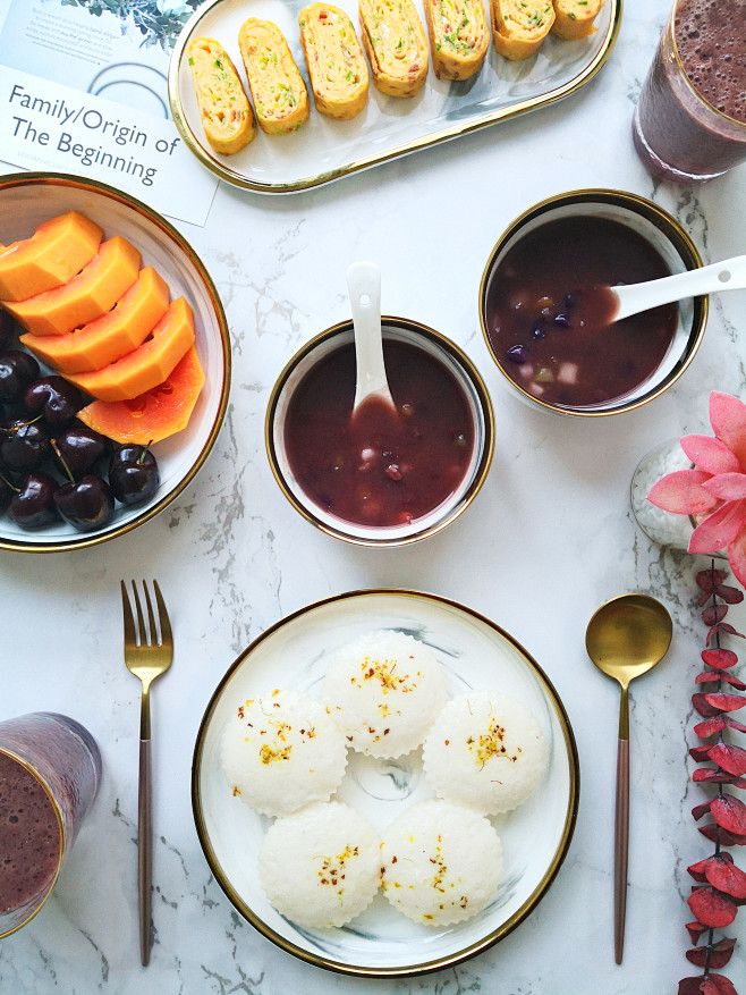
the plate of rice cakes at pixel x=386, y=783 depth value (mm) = 584
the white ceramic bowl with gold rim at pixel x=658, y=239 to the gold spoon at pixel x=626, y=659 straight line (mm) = 224
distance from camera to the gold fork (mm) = 591
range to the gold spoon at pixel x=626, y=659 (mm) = 592
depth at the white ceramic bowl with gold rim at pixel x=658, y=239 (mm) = 564
